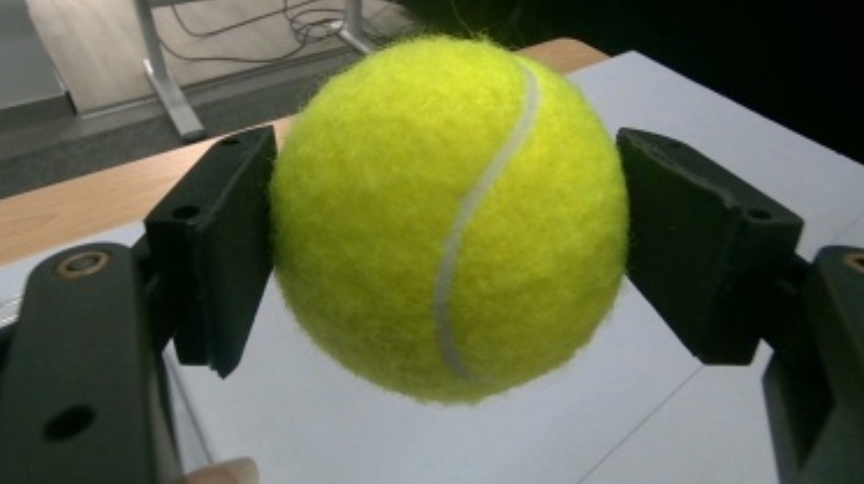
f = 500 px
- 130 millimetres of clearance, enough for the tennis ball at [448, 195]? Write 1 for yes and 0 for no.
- 1
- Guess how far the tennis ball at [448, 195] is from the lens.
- 78 millimetres
